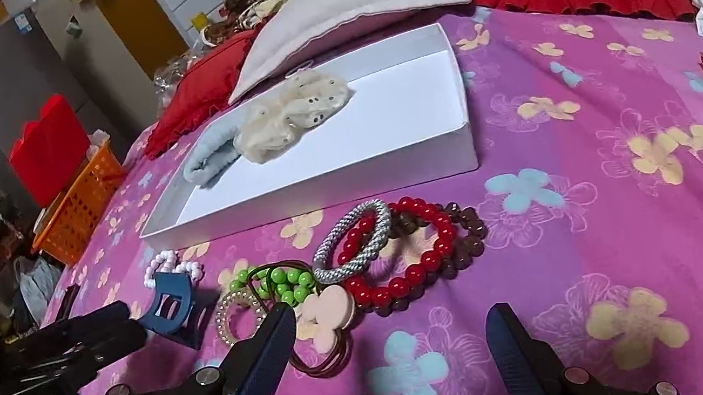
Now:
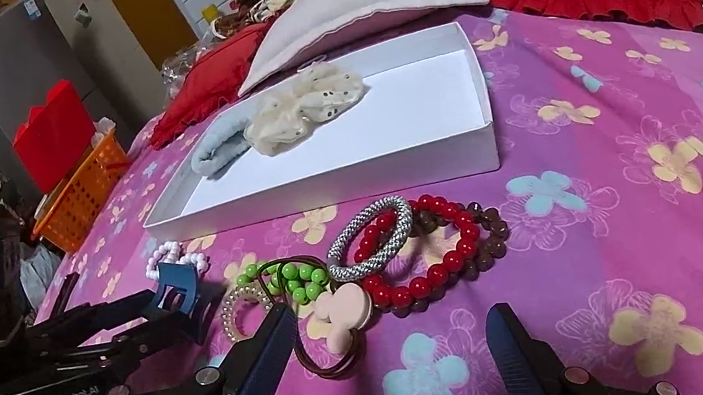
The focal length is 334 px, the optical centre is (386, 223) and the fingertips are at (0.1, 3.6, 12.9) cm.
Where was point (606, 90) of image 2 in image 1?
[587, 85]
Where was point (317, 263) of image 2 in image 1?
[303, 267]
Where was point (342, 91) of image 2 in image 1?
[327, 96]
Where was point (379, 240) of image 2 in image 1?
[362, 242]
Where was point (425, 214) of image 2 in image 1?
[405, 216]
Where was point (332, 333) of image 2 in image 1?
[318, 333]
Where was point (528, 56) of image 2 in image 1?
[509, 54]
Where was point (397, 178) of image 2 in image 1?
[380, 181]
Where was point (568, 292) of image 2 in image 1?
[546, 288]
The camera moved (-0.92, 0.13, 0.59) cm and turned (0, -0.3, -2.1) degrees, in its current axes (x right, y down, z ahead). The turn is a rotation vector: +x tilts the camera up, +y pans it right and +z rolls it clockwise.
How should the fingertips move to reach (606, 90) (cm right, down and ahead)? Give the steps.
Same point in image 1: (587, 85)
Lens distortion: too large to triangulate
Estimated depth ≈ 18.1 cm
Right of the camera ≈ 15.4 cm
Down from the camera ≈ -9.3 cm
From the fingertips = (right, down, depth) - fingertips = (15.4, -9.3, 18.1) - (0.1, 3.6, 12.9) = (15.3, -12.9, 5.2) cm
Would closing now pinch that exact spot? no
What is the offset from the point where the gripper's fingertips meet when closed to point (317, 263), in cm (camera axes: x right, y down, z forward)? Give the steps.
Same point in image 1: (303, 267)
Lens distortion: small
Corrected for the turn = (303, 267) rotated by (0, 0.3, 2.1) degrees = (303, 264)
Disparity in x = 303 - 317 = -14 px
Pixels from centre = 303 - 386 = -83 px
Depth = (focal length × move right - pixels from centre × move ahead) / disparity = (334 × (-0.92) - (-83) × 0.59) / (-14) = (-307.28 - (-48.97)) / (-14) = -258.31 / (-14) = 18.5 cm
Right of the camera = (x - centre x) × depth / focal length = (317 - 386) × 18.5 / 334 = -3.8 cm
Down from the camera = (y - centre y) × depth / focal length = (263 - 223) × 18.5 / 334 = 2.2 cm
From the fingertips = (right, down, depth) - fingertips = (-3.8, 2.2, 18.5) - (0.1, 3.6, 12.9) = (-3.9, -1.4, 5.6) cm
Would closing now pinch that exact spot? no
